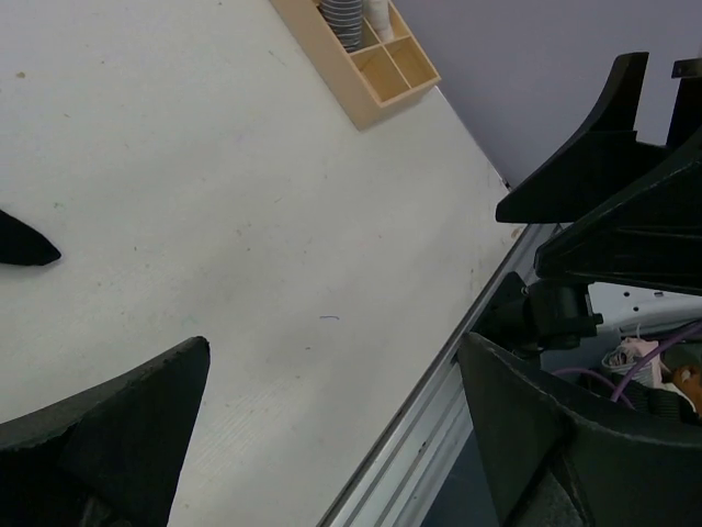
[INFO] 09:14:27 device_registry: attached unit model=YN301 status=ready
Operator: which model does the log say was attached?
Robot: The log shows model YN301.
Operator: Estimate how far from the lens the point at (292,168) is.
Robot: Approximately 20.2 in.
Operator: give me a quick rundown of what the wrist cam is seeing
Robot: The camera looks down at a mostly bare, scuffed off-white table with a metal-framed edge, and black gripper parts reach in from the sides. A light wooden organizer with compartments sits near the top, holding something striped and something white. Past the table edge on the right there are some cables and assorted clutter.
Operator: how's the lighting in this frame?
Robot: It's fairly dim and flat, with the black gripper parts losing most of their detail.
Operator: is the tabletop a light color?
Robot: Yes, it's off-white.
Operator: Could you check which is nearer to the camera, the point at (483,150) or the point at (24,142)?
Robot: The point at (24,142).
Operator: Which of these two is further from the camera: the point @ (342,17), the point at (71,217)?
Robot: The point @ (342,17).
